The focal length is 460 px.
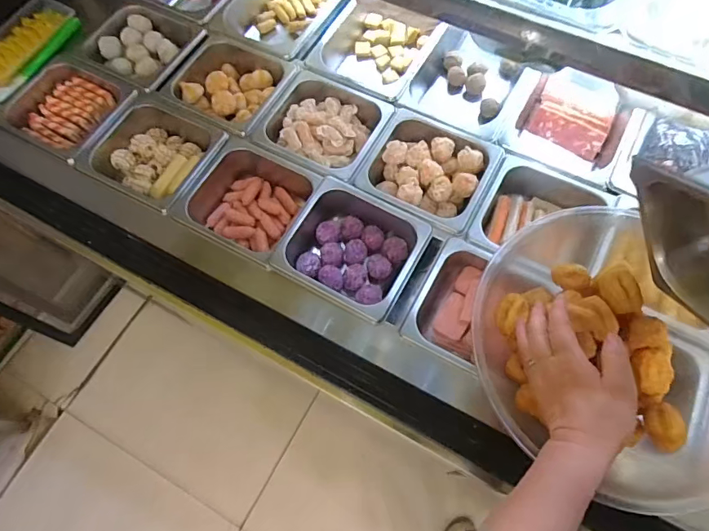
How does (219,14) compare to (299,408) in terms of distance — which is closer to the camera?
(219,14)

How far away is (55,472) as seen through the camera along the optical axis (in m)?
1.258

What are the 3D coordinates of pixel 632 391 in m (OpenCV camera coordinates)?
(0.222, 0.101, 0.365)

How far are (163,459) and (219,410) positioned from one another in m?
0.202

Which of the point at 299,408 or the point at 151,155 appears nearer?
the point at 151,155

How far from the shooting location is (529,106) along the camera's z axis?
766mm

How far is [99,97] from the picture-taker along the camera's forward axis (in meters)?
0.761

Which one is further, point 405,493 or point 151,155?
point 405,493

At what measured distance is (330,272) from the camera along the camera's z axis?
643mm

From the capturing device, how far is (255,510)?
119.6 cm

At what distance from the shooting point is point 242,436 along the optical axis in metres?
1.236

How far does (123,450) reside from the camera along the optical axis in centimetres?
129.0

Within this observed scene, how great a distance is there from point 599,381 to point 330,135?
50.3 cm

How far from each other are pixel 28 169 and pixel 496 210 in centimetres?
75.5

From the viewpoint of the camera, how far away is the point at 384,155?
68.9 cm

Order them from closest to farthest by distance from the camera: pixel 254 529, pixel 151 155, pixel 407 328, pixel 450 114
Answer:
1. pixel 407 328
2. pixel 151 155
3. pixel 450 114
4. pixel 254 529

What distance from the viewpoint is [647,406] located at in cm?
48.7

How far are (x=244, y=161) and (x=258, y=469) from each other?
2.846 feet

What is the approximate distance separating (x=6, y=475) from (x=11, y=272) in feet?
1.808

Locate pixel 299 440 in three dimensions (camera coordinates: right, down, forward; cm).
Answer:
(-14.8, 47.1, 124.7)

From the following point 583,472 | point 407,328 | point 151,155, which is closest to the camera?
point 583,472

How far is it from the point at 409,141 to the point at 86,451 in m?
1.236

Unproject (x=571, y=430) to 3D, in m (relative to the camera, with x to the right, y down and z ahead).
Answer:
(0.176, 0.134, 0.372)
